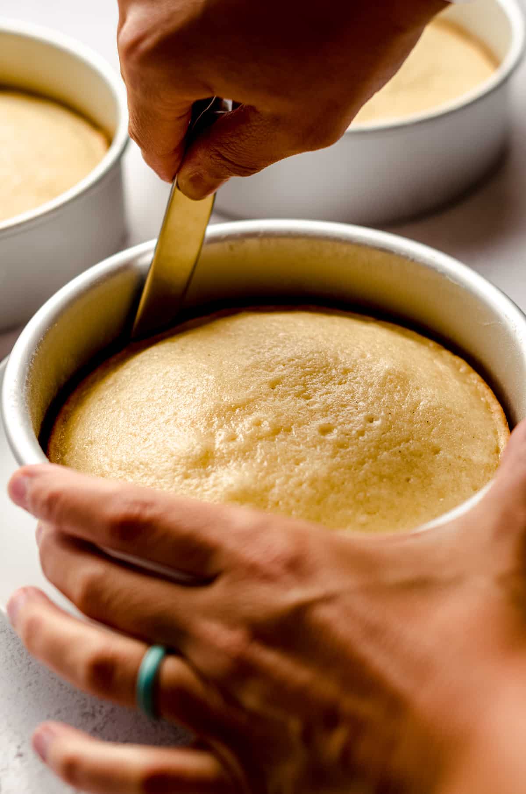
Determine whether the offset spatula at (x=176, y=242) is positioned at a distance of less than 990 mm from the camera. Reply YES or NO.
YES

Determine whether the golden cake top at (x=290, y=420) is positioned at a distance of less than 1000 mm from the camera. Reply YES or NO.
YES

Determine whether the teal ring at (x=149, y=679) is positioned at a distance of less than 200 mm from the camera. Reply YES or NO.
NO

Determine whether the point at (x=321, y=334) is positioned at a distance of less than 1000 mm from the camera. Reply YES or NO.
YES

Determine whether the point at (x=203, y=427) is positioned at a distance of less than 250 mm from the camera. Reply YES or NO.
NO

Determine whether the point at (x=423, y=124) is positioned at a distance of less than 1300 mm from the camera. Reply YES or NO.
YES

